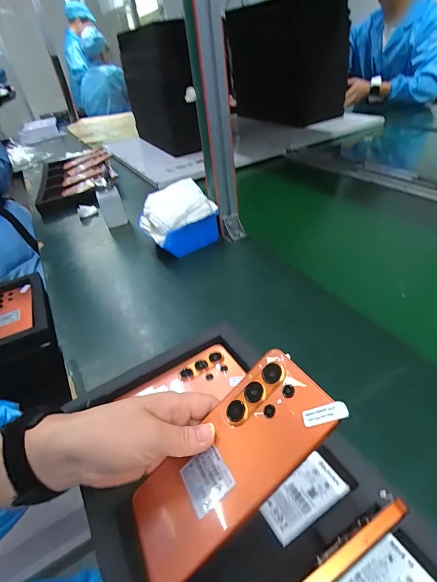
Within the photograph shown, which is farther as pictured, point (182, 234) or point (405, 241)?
point (405, 241)

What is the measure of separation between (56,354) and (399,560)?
1.776 ft

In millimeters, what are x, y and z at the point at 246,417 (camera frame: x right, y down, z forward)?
(21, 95, 250)

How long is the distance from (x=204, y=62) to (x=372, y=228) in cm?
137.1

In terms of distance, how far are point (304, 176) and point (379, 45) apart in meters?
1.00

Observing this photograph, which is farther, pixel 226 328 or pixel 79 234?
pixel 79 234

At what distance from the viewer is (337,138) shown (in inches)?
49.66

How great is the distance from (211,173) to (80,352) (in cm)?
41.2

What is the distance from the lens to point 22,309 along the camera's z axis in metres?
0.65

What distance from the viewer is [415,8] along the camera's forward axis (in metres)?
1.42

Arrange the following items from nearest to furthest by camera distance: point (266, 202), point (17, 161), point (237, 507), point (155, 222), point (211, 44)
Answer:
point (237, 507), point (211, 44), point (155, 222), point (266, 202), point (17, 161)

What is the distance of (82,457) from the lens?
23.3 centimetres

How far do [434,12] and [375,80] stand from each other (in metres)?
0.37

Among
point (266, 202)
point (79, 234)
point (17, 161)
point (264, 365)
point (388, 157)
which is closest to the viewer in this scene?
point (264, 365)

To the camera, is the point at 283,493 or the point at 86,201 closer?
the point at 283,493

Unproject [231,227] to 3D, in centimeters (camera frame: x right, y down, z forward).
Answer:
(2.7, -13.2, 68.8)

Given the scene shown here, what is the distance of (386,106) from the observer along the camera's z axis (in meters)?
1.51

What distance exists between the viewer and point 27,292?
2.255 ft

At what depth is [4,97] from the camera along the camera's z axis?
0.93m

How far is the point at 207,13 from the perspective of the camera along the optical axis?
47.3cm

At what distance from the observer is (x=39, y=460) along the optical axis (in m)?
0.24

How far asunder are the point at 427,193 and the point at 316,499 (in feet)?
2.48

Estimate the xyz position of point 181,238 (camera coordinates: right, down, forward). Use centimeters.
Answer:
(-6.9, -9.9, 62.1)
